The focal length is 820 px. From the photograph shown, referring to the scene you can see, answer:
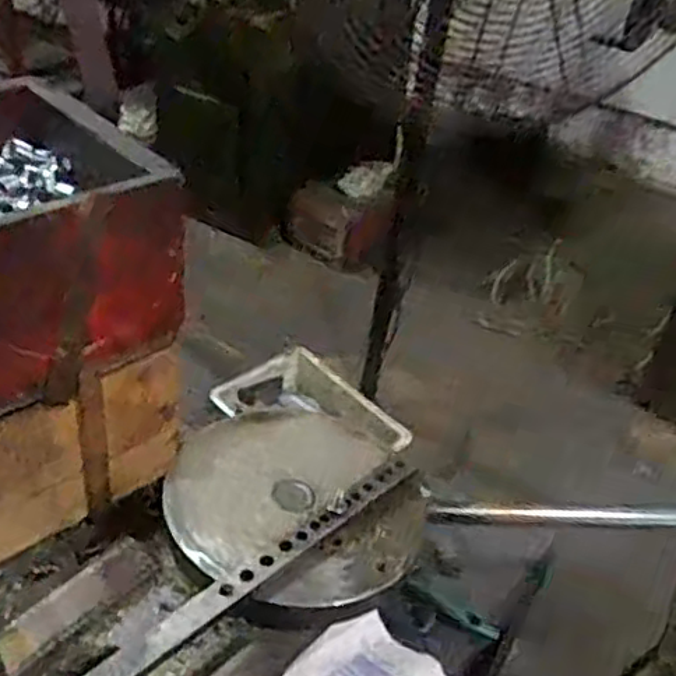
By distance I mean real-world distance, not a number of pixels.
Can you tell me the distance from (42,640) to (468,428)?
1.565 m

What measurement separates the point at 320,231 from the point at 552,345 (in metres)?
0.734

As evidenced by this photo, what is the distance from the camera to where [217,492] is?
1.959ft

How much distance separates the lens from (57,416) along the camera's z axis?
2.093 ft

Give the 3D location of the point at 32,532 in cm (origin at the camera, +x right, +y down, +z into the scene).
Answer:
(-26.5, 16.9, 67.3)

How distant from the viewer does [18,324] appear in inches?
22.31

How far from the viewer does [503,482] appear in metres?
1.974

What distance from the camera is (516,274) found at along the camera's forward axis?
251.7cm

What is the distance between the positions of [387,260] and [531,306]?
0.437 metres

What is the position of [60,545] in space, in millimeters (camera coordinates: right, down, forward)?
(-249, 187, 700)

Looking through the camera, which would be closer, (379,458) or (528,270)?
(379,458)

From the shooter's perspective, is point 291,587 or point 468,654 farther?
point 468,654

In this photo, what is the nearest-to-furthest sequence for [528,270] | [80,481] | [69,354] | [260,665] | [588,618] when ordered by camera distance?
[260,665] → [69,354] → [80,481] → [588,618] → [528,270]

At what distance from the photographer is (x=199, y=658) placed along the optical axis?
52.6 centimetres

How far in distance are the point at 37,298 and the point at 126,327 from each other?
0.290 feet

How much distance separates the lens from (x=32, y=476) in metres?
0.649

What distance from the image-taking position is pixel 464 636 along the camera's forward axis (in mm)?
677

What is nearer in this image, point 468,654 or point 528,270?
point 468,654

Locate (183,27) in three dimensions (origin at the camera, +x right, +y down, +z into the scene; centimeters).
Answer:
(-44.0, -86.7, 235.9)

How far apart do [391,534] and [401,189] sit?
228.8cm

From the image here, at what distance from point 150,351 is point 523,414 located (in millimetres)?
1498

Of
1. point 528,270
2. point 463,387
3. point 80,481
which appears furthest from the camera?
point 528,270

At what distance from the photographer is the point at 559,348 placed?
7.232 ft
